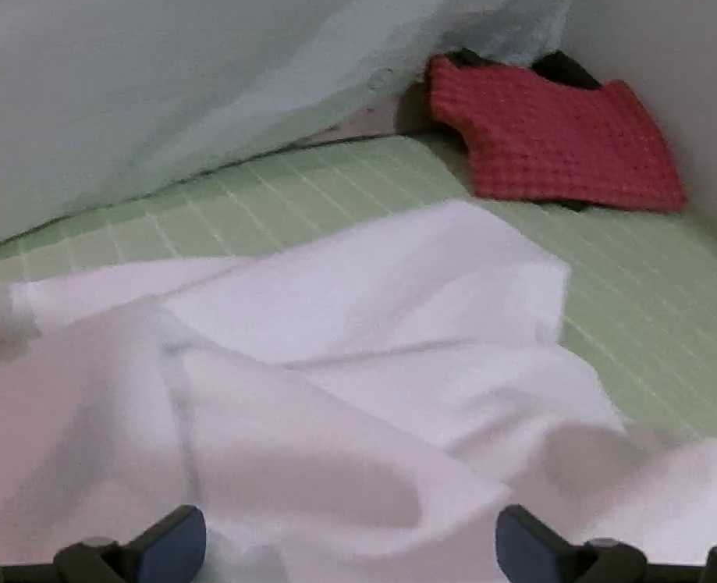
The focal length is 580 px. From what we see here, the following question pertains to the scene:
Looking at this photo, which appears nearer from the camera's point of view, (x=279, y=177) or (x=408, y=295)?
(x=408, y=295)

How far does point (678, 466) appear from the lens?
0.17m

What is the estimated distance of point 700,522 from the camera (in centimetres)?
15.8

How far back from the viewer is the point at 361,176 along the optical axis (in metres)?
0.58

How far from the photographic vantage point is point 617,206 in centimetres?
60.3

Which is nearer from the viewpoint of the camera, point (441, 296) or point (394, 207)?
point (441, 296)

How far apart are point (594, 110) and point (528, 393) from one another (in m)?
0.52

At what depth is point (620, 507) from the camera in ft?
0.55

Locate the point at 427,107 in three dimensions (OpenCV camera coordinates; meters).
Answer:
(0.081, -0.223, 0.670)

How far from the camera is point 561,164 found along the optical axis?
568 mm

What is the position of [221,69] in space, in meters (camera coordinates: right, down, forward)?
(-0.115, -0.192, 0.460)

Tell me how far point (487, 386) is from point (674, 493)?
0.10 m

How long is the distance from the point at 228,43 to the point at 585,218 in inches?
15.20

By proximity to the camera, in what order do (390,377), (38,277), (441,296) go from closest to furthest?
(390,377) → (441,296) → (38,277)

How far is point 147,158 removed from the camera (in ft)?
1.55

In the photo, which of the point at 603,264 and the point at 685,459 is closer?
the point at 685,459

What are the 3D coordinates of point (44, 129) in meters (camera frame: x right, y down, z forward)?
(-0.238, -0.132, 0.387)

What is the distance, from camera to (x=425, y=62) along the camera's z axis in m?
0.62

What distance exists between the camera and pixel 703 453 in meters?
0.17

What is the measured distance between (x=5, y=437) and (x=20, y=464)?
0.052 feet

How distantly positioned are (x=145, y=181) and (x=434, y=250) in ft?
0.98

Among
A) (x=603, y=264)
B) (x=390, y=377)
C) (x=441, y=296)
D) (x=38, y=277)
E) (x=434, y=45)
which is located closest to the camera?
(x=390, y=377)

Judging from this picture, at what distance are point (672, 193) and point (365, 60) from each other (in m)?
0.37
